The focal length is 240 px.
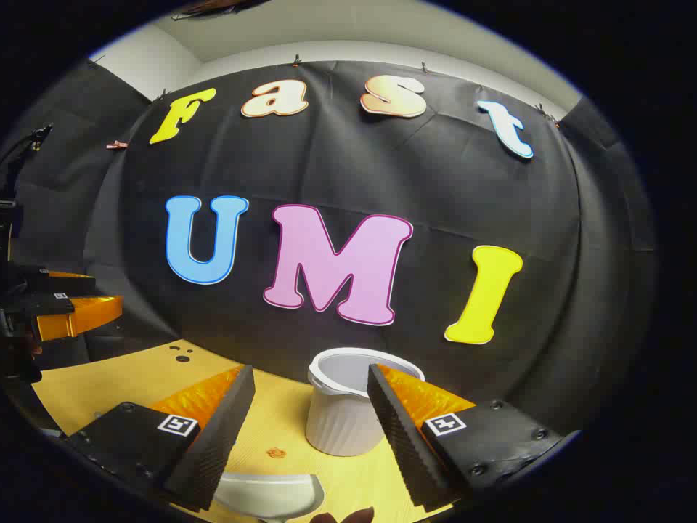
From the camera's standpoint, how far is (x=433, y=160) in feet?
1.597

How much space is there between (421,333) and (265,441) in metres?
0.471

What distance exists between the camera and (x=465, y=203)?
491 millimetres

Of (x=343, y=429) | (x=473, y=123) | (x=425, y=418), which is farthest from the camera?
(x=473, y=123)

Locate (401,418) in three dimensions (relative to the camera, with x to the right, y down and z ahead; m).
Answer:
(0.028, 0.079, 0.081)

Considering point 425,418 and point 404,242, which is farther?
point 404,242

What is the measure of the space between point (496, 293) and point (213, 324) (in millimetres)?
824

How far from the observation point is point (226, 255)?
1.856 ft

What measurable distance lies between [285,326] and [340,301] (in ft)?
0.583

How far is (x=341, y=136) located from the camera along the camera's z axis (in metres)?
0.501

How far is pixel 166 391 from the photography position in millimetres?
359

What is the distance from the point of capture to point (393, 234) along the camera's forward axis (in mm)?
518

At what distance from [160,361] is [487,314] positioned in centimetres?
95.4

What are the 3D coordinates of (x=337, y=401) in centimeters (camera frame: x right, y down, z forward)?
(-0.8, 24.1, 29.5)

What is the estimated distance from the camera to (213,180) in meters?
0.542

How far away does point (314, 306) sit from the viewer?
22.34 inches

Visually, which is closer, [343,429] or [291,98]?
[343,429]
